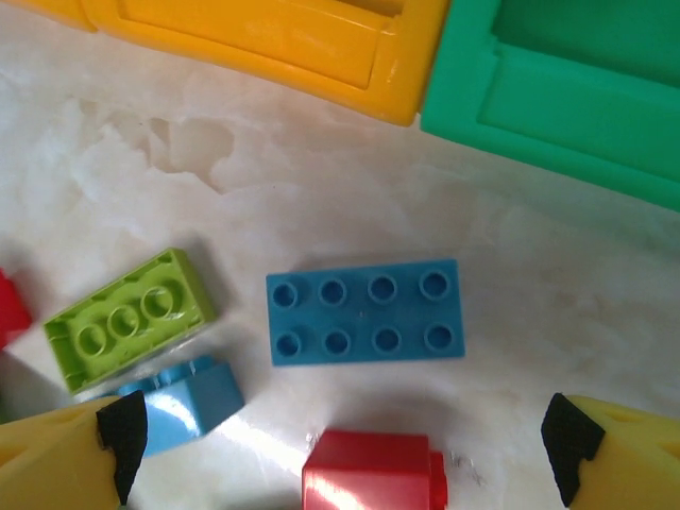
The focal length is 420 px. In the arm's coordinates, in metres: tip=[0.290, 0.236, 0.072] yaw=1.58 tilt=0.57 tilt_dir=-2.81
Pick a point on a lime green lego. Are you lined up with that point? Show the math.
Lime green lego: pixel (131, 315)
Spot straight below the gripper: (374, 369)
Offset right in the picture ≈ -0.094 m
Offset up in the picture ≈ 0.020 m
Picture right, in the arm's axes = (cos(yaw), sin(yaw)) = (cos(1.58), sin(1.58)) = (-0.009, 1.000)
Picture up, in the arm's axes = (-sin(yaw), cos(yaw)) = (-1.000, -0.009)
Move = offset right * picture right + offset up * picture up = -0.094 * (-0.009, 1.000) + 0.020 * (-1.000, -0.009) = (-0.019, -0.094) m
Target = tip + move = (0.290, 0.236) + (-0.019, -0.094) = (0.271, 0.142) m
Distance to move = sqrt((-0.019)^2 + (-0.094)^2) = 0.096 m
Lined up (within 0.02 m)? 0.096 >= 0.02, so no
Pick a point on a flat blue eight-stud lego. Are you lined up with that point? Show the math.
Flat blue eight-stud lego: pixel (363, 310)
Spot straight below the gripper: (374, 369)
Offset right in the picture ≈ -0.001 m
Offset up in the picture ≈ 0.022 m
Picture right, in the arm's axes = (cos(yaw), sin(yaw)) = (cos(1.58), sin(1.58)) = (-0.009, 1.000)
Picture up, in the arm's axes = (-sin(yaw), cos(yaw)) = (-1.000, -0.009)
Move = offset right * picture right + offset up * picture up = -0.001 * (-0.009, 1.000) + 0.022 * (-1.000, -0.009) = (-0.022, -0.001) m
Target = tip + move = (0.290, 0.236) + (-0.022, -0.001) = (0.268, 0.235) m
Distance to move = sqrt((-0.022)^2 + (-0.001)^2) = 0.022 m
Lined up (within 0.02 m)? 0.022 >= 0.02, so no
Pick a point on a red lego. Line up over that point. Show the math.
Red lego: pixel (372, 472)
Spot straight below the gripper: (374, 369)
Offset right in the picture ≈ 0.003 m
Offset up in the picture ≈ -0.025 m
Picture right, in the arm's axes = (cos(yaw), sin(yaw)) = (cos(1.58), sin(1.58)) = (-0.009, 1.000)
Picture up, in the arm's axes = (-sin(yaw), cos(yaw)) = (-1.000, -0.009)
Move = offset right * picture right + offset up * picture up = 0.003 * (-0.009, 1.000) + (-0.025) * (-1.000, -0.009) = (0.025, 0.003) m
Target = tip + move = (0.290, 0.236) + (0.025, 0.003) = (0.315, 0.239) m
Distance to move = sqrt(0.025^2 + 0.003^2) = 0.025 m
Lined up already (within 0.02 m)? 0.025 >= 0.02, so no
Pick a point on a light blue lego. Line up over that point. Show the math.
Light blue lego: pixel (182, 404)
Spot straight below the gripper: (374, 369)
Offset right in the picture ≈ -0.057 m
Offset up in the picture ≈ -0.007 m
Picture right, in the arm's axes = (cos(yaw), sin(yaw)) = (cos(1.58), sin(1.58)) = (-0.009, 1.000)
Picture up, in the arm's axes = (-sin(yaw), cos(yaw)) = (-1.000, -0.009)
Move = offset right * picture right + offset up * picture up = -0.057 * (-0.009, 1.000) + (-0.007) * (-1.000, -0.009) = (0.008, -0.057) m
Target = tip + move = (0.290, 0.236) + (0.008, -0.057) = (0.298, 0.179) m
Distance to move = sqrt(0.008^2 + (-0.057)^2) = 0.058 m
Lined up already (within 0.02 m)? 0.058 >= 0.02, so no
